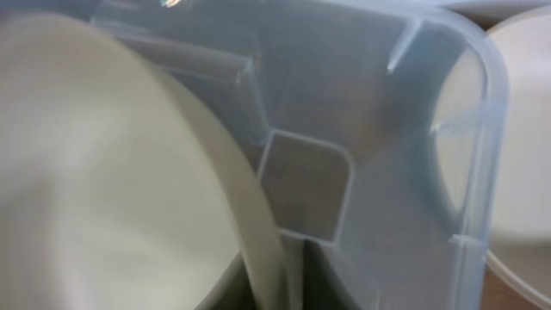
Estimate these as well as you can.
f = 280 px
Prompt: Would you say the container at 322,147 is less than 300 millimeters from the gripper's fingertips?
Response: yes

